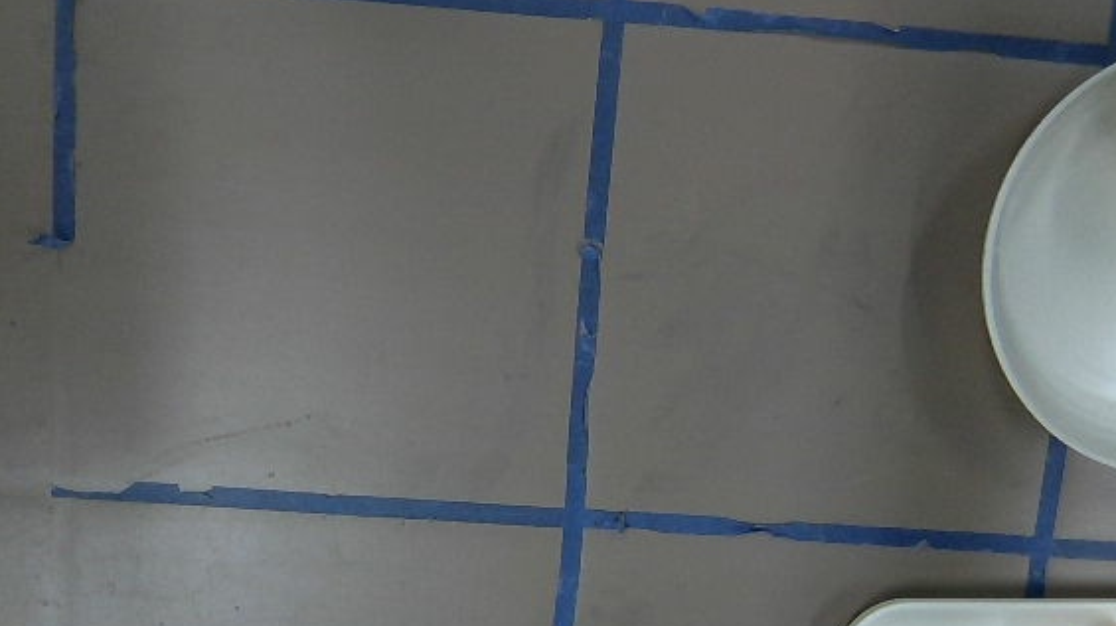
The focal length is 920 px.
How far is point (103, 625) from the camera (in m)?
0.448
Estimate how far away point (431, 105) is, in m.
0.420
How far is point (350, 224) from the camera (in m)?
0.426
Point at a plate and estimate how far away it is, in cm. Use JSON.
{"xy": [1091, 226], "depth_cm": 43.7}
